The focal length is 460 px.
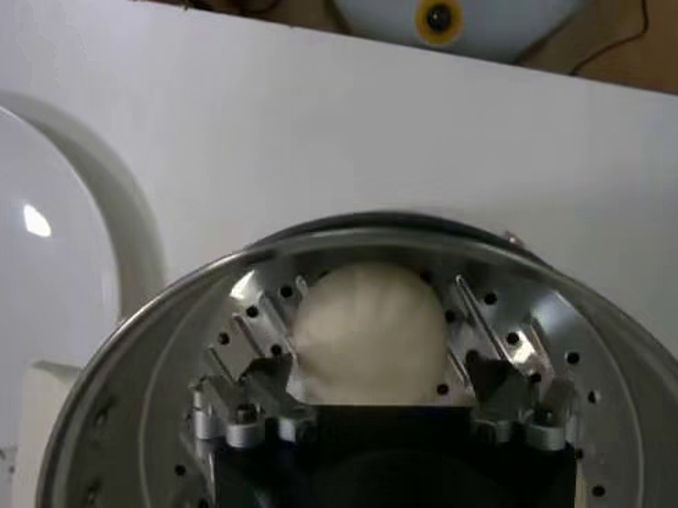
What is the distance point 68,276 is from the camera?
16.22 inches

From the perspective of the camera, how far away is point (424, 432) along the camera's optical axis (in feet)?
0.505

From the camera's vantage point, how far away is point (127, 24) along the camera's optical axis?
1.230 feet

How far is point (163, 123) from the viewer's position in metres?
0.386

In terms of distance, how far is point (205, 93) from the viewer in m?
0.379

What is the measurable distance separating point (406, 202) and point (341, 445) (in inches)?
10.14

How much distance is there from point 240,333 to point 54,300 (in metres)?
0.253

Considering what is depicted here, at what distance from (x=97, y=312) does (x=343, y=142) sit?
0.865 ft

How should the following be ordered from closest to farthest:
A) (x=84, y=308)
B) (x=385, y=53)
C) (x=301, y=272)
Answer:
(x=301, y=272)
(x=385, y=53)
(x=84, y=308)

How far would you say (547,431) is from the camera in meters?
0.145

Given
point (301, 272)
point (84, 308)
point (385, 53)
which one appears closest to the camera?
point (301, 272)

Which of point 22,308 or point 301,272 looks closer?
point 301,272

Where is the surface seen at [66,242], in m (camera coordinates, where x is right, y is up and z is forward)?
(-0.238, 0.010, 0.406)

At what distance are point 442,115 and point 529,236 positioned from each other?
122mm

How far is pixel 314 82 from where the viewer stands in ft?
1.210

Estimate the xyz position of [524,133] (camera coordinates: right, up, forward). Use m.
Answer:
(0.147, 0.096, 0.357)

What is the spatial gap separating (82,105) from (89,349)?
0.703 ft

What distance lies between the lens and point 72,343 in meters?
0.422

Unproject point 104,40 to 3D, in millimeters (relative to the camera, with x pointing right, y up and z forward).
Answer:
(-191, 174, 379)

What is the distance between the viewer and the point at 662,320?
372mm

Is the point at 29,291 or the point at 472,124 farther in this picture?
the point at 29,291

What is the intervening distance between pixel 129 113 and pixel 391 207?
0.233 meters

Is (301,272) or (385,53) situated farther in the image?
(385,53)
